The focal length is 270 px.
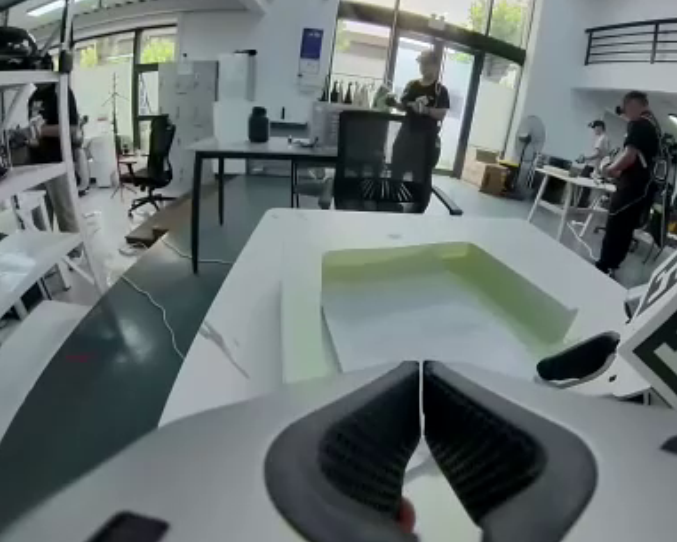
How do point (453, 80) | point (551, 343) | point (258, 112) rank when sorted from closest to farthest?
point (551, 343) < point (258, 112) < point (453, 80)

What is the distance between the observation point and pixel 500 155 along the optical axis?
4.693m

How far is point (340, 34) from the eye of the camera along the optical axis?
358.4cm

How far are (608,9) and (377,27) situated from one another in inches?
195.98

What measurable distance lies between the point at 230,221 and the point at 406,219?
248.7cm

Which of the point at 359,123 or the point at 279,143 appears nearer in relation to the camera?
the point at 359,123

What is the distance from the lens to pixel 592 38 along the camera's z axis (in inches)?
103.92

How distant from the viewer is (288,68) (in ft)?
12.232

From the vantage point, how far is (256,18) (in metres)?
3.289

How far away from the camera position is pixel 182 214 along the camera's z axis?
3.011 metres

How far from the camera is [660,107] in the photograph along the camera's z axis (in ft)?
7.062

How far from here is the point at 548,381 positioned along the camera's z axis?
0.654 ft

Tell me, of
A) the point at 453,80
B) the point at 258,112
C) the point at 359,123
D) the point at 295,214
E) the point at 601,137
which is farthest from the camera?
the point at 453,80

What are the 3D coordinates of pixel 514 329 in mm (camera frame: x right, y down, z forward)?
(231, 88, 313)

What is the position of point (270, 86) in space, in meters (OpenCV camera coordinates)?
(-1.251, -2.899, 3.875)

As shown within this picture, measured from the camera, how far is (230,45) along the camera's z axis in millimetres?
3510

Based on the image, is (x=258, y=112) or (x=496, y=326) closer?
(x=496, y=326)

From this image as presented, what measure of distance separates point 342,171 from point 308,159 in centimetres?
33.9

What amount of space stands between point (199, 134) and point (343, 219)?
4431 mm

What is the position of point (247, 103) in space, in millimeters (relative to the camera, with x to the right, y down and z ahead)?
(-1523, -2473, 3770)

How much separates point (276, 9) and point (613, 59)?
6346 mm

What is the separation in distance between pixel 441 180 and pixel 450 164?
0.626 metres

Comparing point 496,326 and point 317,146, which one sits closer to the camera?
point 496,326
